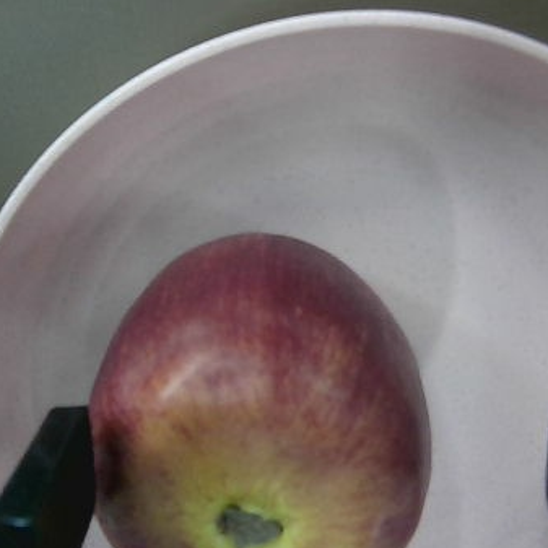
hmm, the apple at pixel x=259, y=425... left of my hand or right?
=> I'd say left.
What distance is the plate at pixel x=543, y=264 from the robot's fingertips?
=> About 80 mm.
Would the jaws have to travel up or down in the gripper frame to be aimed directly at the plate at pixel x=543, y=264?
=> Move the gripper up.
